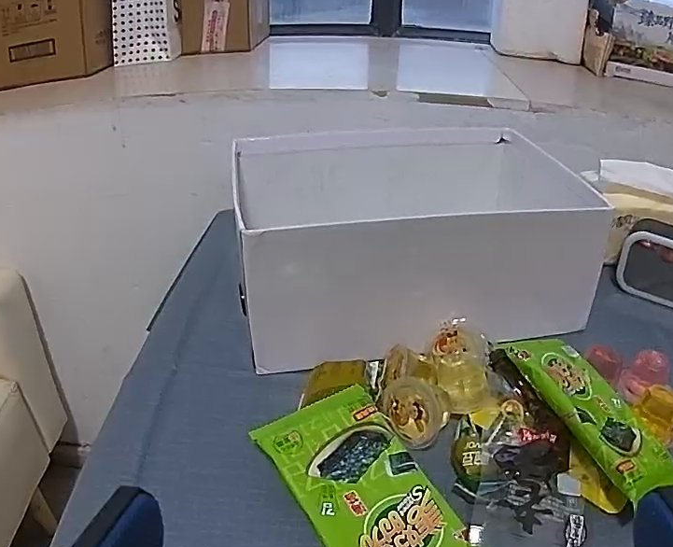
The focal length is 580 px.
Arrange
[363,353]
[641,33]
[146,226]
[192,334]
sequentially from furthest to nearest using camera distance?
[641,33], [146,226], [192,334], [363,353]

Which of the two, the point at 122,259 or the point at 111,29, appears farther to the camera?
the point at 111,29

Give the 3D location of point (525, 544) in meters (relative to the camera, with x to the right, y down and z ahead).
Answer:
(0.106, 0.155, 0.290)

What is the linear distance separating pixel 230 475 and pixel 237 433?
0.121 feet

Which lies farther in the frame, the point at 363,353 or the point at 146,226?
the point at 146,226

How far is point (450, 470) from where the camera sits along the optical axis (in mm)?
342

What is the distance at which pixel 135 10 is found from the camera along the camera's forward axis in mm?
873

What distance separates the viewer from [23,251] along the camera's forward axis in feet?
2.685

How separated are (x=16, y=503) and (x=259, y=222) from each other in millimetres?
635

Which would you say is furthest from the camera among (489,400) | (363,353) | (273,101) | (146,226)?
(146,226)

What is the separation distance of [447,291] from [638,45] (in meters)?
0.771

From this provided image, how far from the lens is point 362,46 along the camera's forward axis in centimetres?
101.2

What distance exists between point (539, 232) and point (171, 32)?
77.5 cm

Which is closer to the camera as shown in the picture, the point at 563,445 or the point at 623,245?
the point at 563,445

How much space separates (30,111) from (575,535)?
807 millimetres

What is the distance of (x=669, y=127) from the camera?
0.652 metres

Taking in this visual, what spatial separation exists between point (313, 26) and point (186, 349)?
3.031ft

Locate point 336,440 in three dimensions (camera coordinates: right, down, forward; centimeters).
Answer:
(-0.1, 9.8, 33.0)

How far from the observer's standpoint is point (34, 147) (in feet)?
2.393

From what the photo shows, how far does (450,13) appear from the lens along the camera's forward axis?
114.6 cm

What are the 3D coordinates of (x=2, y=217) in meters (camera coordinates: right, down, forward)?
(-0.525, -0.096, 0.789)

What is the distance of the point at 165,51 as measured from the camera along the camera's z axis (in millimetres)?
916

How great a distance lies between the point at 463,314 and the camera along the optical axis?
0.430 m
